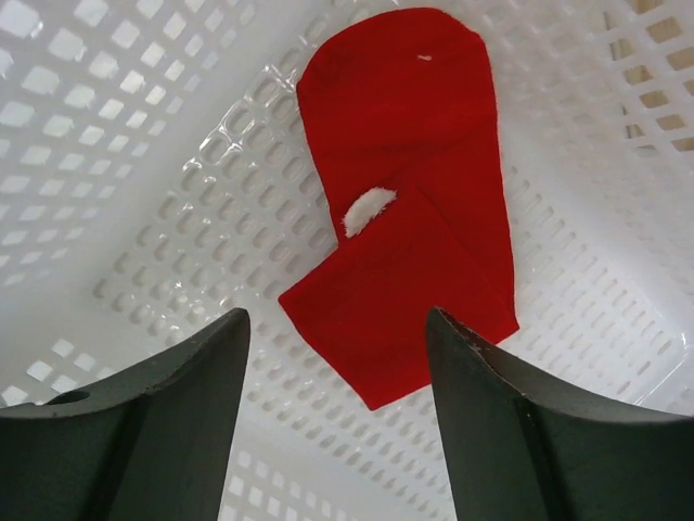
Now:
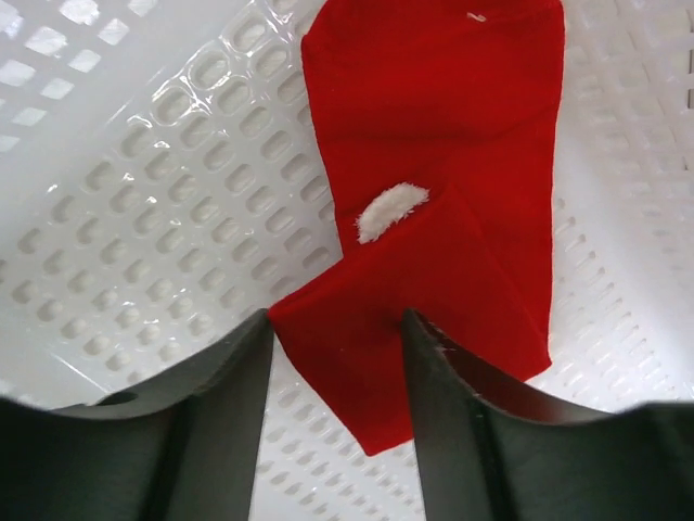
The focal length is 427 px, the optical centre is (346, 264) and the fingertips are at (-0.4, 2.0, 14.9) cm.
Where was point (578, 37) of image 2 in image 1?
[506, 55]
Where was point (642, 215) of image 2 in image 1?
[589, 182]
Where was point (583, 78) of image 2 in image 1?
[517, 86]
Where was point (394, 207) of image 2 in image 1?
[370, 207]
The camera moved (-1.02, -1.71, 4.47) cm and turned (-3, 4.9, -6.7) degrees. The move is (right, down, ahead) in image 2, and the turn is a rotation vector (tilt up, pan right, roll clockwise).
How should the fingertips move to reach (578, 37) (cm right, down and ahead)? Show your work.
Same point in image 1: (506, 55)
Lens distortion: small
With the camera's turn undone = (506, 55) rotated by (3, -4.9, 6.7) degrees = (493, 52)
Shift in x = 493 - 578 = -85 px
Pixels from centre = 493 - 346 = 147 px
Depth = (focal length × move right - pixels from centre × move ahead) / shift = (427 × (-1.02) - 147 × 4.47) / (-85) = (-435.54 - 657.09) / (-85) = -1092.63 / (-85) = 12.9 cm
Right of the camera ≈ 7.2 cm
Down from the camera ≈ -7.0 cm
Offset = (right, down, depth) - fingertips = (7.2, -7.0, 12.9) - (-0.4, 2.0, 14.9) = (7.6, -9.0, -2.0) cm
Would the fingertips close on that exact spot? no
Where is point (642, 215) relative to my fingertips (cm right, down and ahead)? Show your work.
Same point in image 1: (589, 182)
Lens distortion: small
With the camera's turn undone = (589, 182) rotated by (3, -4.9, 6.7) degrees = (554, 189)
Shift in x = 554 - 642 = -88 px
Pixels from centre = 554 - 346 = 208 px
Depth = (focal length × move right - pixels from centre × move ahead) / shift = (427 × (-1.02) - 208 × 4.47) / (-88) = (-435.54 - 929.76) / (-88) = -1365.3 / (-88) = 15.5 cm
Right of the camera ≈ 10.9 cm
Down from the camera ≈ -1.8 cm
Offset = (right, down, depth) - fingertips = (10.9, -1.8, 15.5) - (-0.4, 2.0, 14.9) = (11.3, -3.8, 0.6) cm
Would the fingertips close on that exact spot? no
